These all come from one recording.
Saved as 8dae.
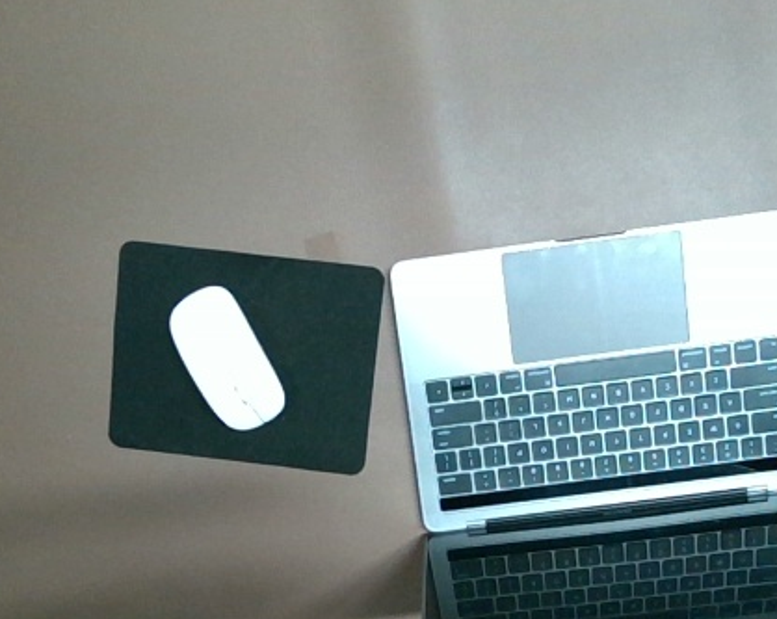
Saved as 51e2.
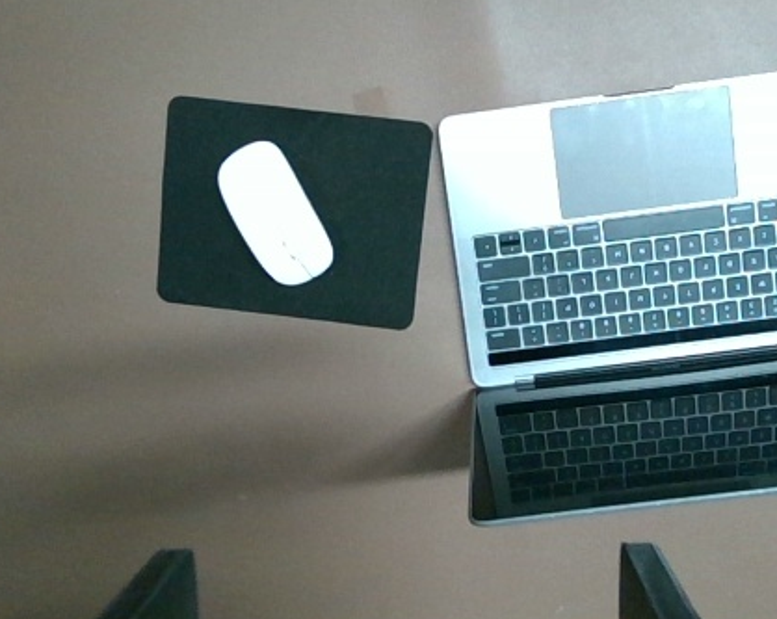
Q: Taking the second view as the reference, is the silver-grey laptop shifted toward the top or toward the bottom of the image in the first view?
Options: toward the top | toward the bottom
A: toward the bottom
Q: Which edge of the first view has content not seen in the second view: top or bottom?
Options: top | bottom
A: top
